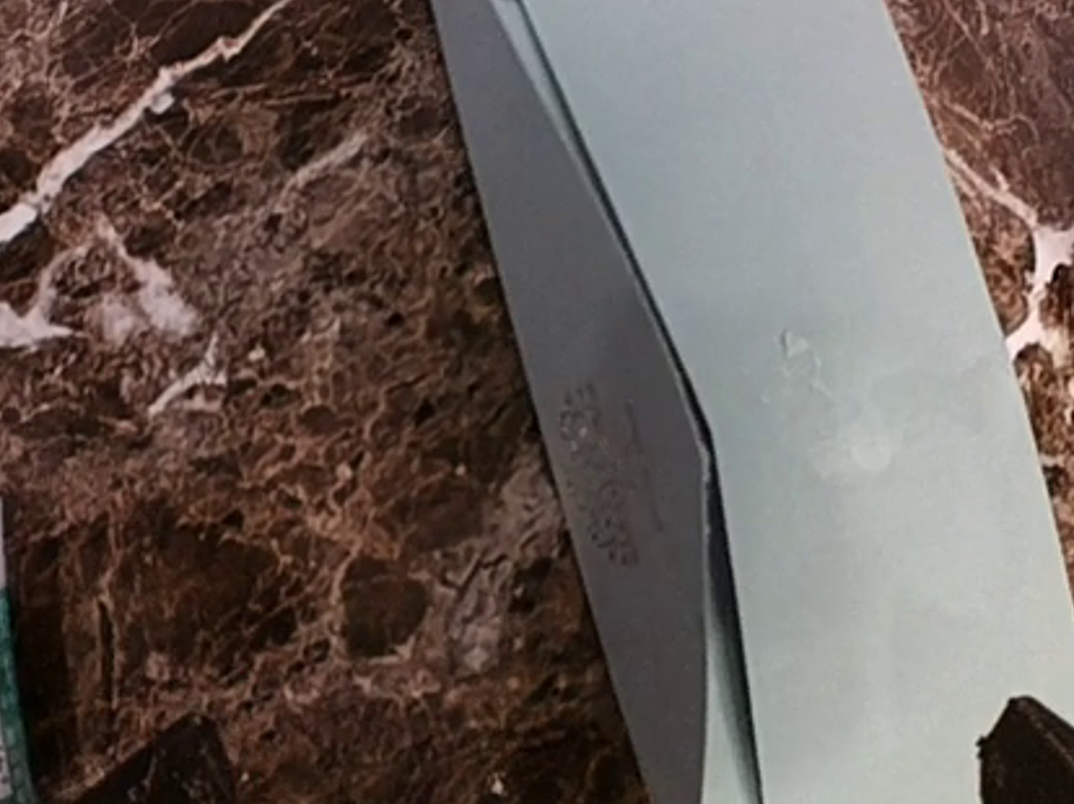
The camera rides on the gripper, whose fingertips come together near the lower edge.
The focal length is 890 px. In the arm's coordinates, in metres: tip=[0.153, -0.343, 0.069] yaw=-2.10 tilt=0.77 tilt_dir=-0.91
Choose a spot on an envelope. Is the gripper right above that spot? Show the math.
Envelope: at (771, 379)
Where the gripper would land: (496, 698)
Offset right in the picture ~ 0.054 m
Offset up in the picture ~ 0.060 m
Picture right, in the arm's axes = (cos(yaw), sin(yaw)) = (cos(-2.10), sin(-2.10)) = (-0.505, -0.863)
Picture up, in the arm's axes = (-sin(yaw), cos(yaw)) = (0.863, -0.505)
Move = offset right * picture right + offset up * picture up = 0.054 * (-0.505, -0.863) + 0.060 * (0.863, -0.505) = (0.025, -0.077) m
Goal = tip + move = (0.153, -0.343) + (0.025, -0.077) = (0.178, -0.420) m
Distance to move = sqrt(0.025**2 + (-0.077)**2) = 0.081 m
Lined up (within 0.02 m)? 0.081 >= 0.02, so no
